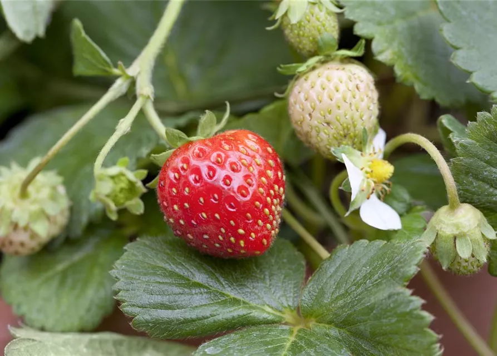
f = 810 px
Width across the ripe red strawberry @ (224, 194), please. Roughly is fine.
About 30 mm
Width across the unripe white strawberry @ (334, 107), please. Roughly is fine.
About 21 mm
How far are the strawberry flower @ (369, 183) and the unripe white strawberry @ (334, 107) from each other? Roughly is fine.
About 20 mm
